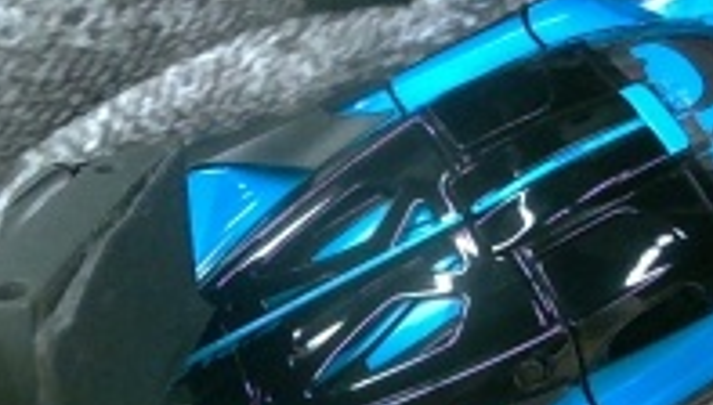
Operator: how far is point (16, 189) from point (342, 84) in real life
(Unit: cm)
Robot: 4.9
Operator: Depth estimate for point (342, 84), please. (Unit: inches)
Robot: 4.8
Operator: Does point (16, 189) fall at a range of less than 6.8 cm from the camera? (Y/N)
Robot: N
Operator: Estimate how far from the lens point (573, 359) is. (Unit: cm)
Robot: 8.7
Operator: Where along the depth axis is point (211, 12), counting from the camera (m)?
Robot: 0.121
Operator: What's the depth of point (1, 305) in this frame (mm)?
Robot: 63
